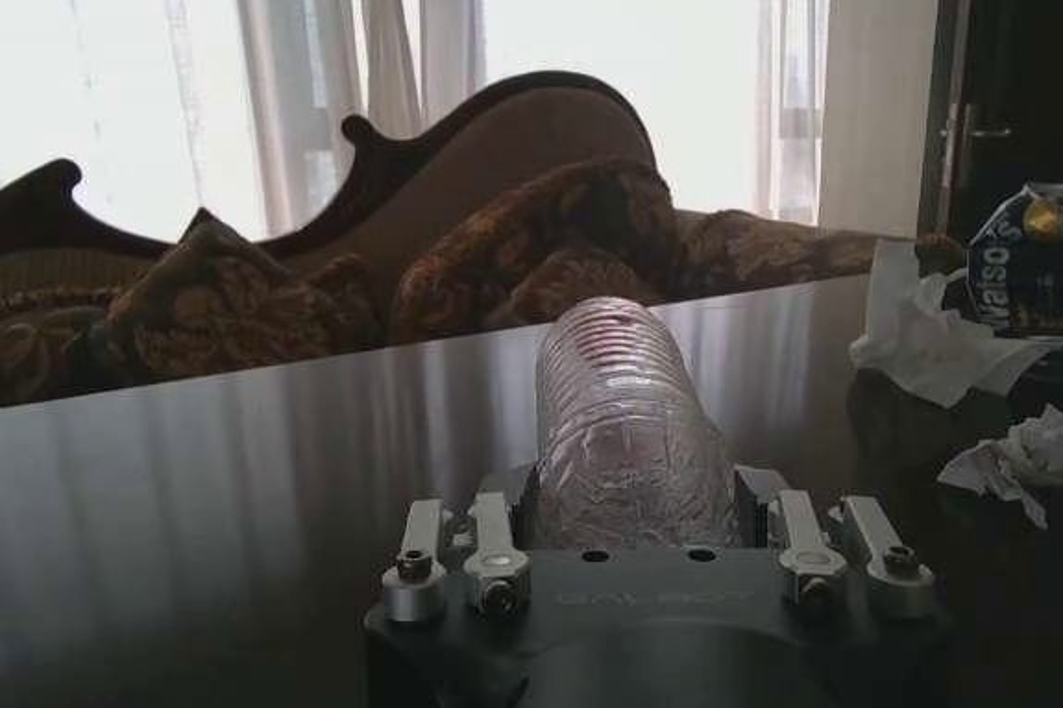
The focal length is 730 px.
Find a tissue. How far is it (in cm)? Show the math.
Location: (923, 339)
Endpoints: (867, 295), (1013, 385)
Apparent span = √((1013 − 867)² + (385 − 295)²) = 172 px
Actual span ≈ 8.7 cm
Distance from the camera = focal length × actual span / apparent span = 730 × 8.7 / 172 = 36.9 cm
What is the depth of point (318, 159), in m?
2.09
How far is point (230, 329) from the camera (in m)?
1.17
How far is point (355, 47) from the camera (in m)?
2.08
